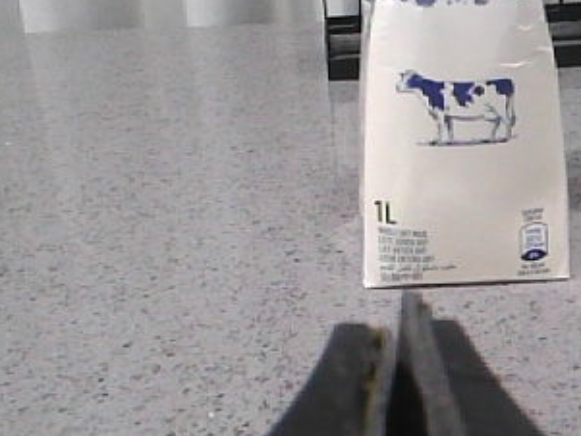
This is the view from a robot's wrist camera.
Input: does pixel [64, 188] exceed 70 centimetres in distance from the camera
Output: No.
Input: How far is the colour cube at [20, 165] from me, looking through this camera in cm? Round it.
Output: Can't see any colour cube.
Input: Find the milk carton and give the pixel.
Output: [462, 35]
